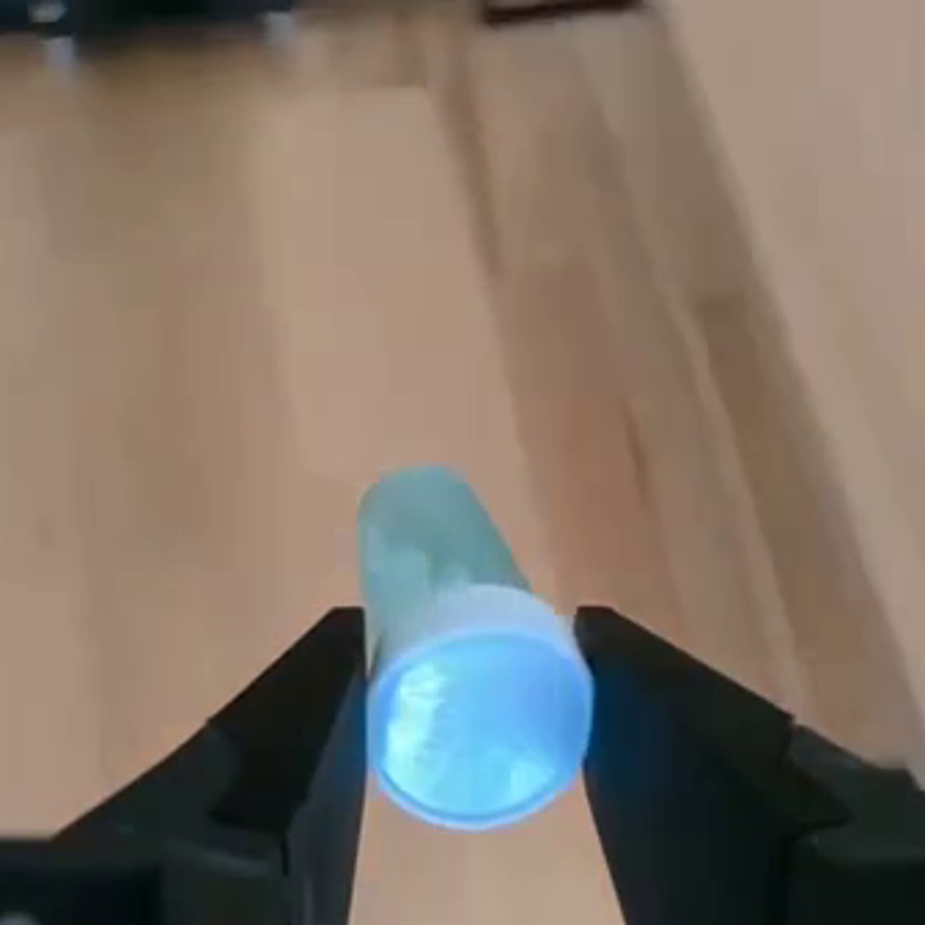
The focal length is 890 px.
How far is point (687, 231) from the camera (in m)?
0.420
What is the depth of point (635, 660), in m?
0.085
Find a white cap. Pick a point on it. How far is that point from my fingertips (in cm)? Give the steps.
Where the fingertips would meet: pixel (463, 635), depth ≈ 10.9 cm
White cap: pixel (478, 695), depth ≈ 9.4 cm
Ahead = object depth - fingertip depth = 9.4 - 10.9 = -1.5 cm
Right of the fingertips ≈ 0.0 cm
Down from the fingertips ≈ 0.4 cm
Distance = √(ahead² + right² + down²) = √((-1.5)² + 0.0² + 0.4²) = 1.6 cm
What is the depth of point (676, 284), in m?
0.412
